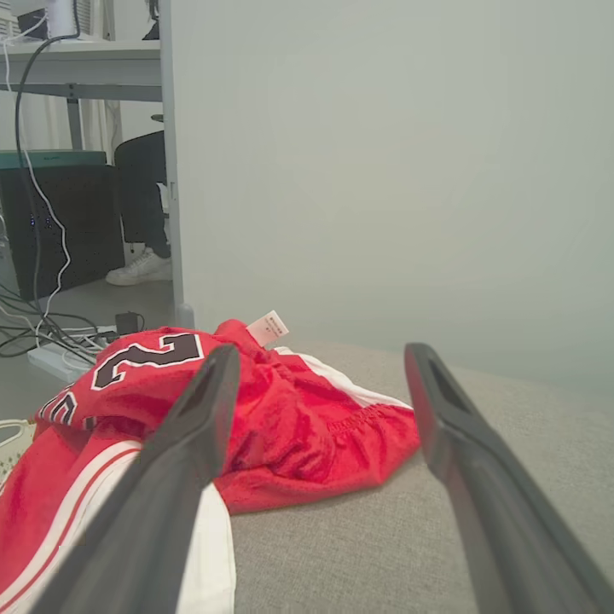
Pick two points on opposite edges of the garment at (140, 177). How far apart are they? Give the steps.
True size ≈ 44.7 cm
Opposite edges: (138, 138), (145, 243)
Size in pixels = √((145 − 138)² + (243 − 138)²) = 105 px
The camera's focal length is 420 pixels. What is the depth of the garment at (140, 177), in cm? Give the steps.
Distance from the camera = focal length × true size ÷ size in pixels = 420 × 44.7 ÷ 105 = 178.8 cm
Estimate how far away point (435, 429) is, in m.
0.082
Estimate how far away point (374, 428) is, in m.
0.324
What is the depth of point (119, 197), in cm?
183.7
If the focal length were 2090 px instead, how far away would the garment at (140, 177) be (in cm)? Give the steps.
Distance from the camera = focal length × true size ÷ size in pixels = 2090 × 44.7 ÷ 105 = 889.7 cm
